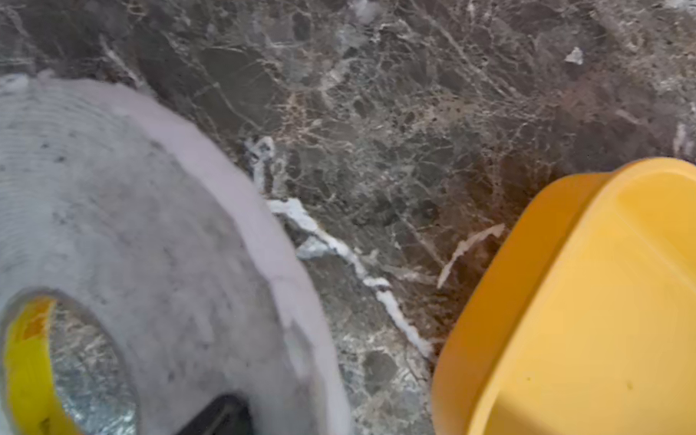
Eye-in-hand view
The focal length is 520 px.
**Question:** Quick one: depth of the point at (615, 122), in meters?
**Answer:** 0.248 meters, roughly.

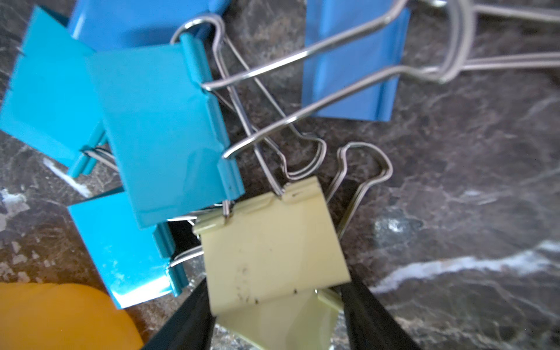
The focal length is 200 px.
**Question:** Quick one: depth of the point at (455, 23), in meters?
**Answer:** 0.065 meters, roughly.

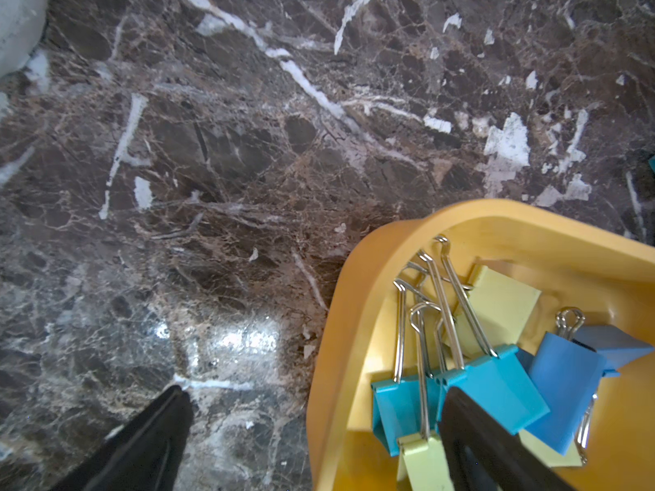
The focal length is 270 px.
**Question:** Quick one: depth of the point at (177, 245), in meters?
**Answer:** 0.131 meters, roughly.

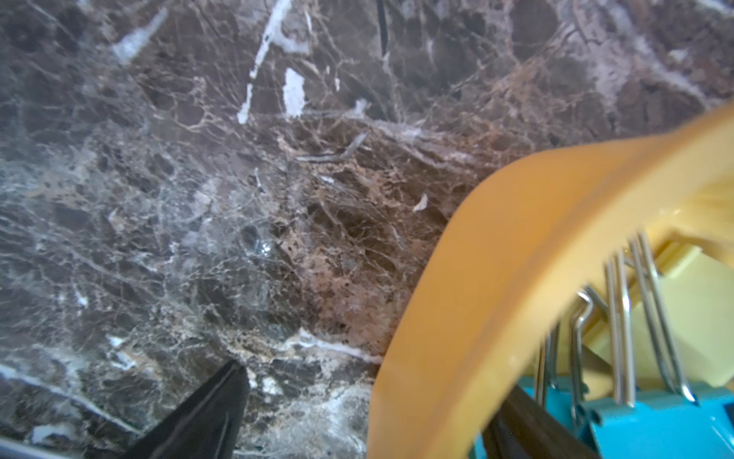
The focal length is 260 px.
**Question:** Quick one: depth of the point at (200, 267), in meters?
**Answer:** 0.103 meters, roughly.

